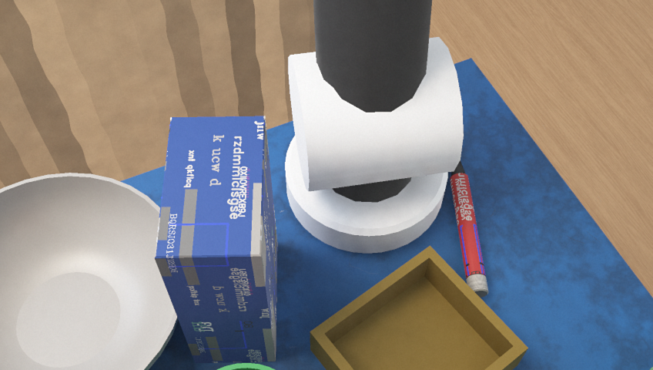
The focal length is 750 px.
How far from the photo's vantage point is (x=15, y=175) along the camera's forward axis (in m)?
0.926

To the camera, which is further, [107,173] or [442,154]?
[107,173]

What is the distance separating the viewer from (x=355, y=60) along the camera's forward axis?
468mm

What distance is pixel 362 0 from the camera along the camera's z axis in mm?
436

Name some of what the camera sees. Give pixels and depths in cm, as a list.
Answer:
- marker (468, 232): 58.2 cm
- box (220, 237): 41.1 cm
- tray (417, 325): 55.2 cm

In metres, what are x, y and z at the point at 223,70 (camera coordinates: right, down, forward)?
(-0.128, -0.143, 0.938)

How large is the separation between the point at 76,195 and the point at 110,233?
3.9cm

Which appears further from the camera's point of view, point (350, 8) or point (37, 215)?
point (37, 215)

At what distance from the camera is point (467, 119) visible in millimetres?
663

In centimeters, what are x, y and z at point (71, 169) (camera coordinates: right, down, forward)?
(-32.6, -2.0, 96.0)

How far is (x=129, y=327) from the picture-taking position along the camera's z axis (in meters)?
0.547

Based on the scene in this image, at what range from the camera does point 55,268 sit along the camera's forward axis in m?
0.573

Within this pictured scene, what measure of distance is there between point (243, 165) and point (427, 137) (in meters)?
0.135

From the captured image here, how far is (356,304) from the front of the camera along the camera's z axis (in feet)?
1.732

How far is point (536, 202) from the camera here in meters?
0.615

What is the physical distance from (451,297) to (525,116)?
137.7cm

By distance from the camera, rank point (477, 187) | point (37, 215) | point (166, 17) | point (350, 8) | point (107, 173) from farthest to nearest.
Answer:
point (107, 173) → point (166, 17) → point (477, 187) → point (37, 215) → point (350, 8)

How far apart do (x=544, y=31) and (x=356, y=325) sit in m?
1.646
